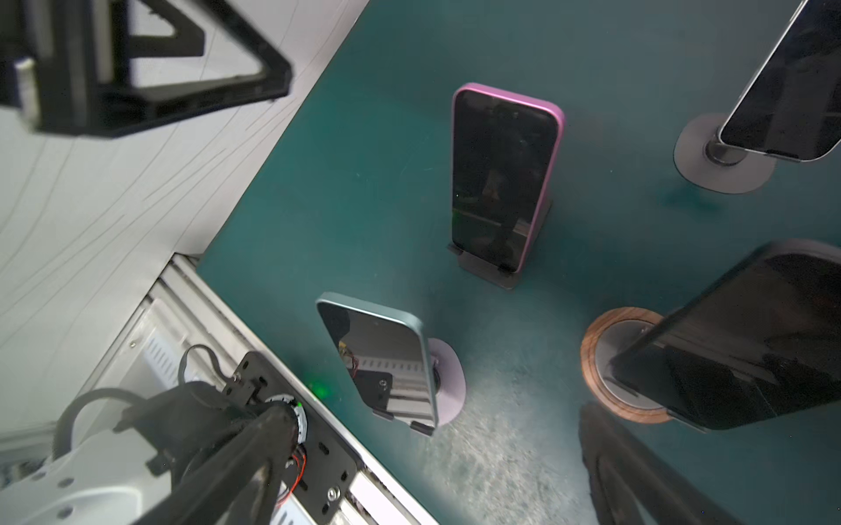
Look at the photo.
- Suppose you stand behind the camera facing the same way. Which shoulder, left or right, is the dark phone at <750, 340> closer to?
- right
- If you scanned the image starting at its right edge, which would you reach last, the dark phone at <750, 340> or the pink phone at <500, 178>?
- the pink phone
